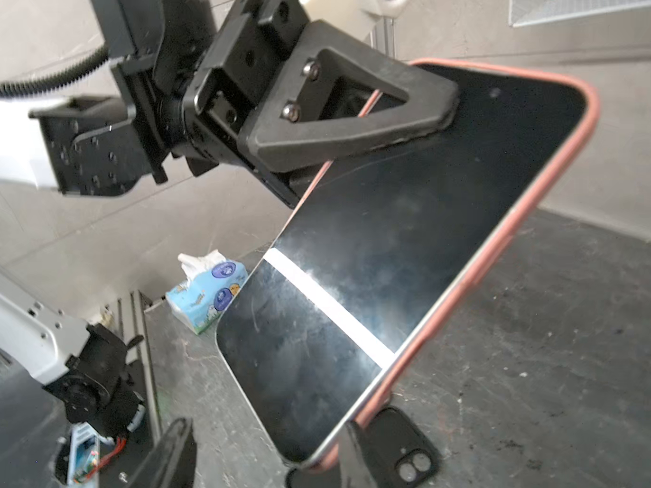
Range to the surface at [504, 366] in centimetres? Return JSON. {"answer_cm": 41.4}
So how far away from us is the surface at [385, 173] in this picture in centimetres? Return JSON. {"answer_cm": 13.2}
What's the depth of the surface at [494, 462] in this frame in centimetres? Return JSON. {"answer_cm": 33.8}
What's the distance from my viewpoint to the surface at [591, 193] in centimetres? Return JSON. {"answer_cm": 58.6}
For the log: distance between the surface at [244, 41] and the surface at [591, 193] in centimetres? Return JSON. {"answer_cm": 62.8}
